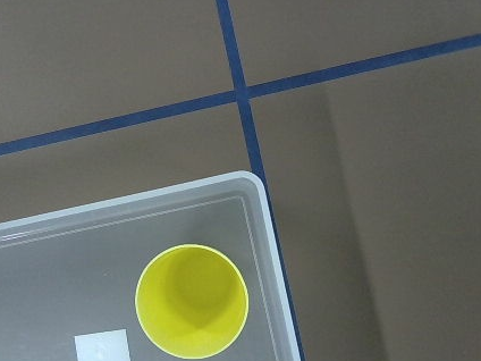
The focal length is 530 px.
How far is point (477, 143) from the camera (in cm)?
41.7
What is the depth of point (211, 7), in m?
0.442
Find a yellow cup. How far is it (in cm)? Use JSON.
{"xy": [191, 295], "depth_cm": 43.5}
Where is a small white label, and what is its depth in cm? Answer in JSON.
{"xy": [103, 353], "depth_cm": 44.4}
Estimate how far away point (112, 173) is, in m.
0.448
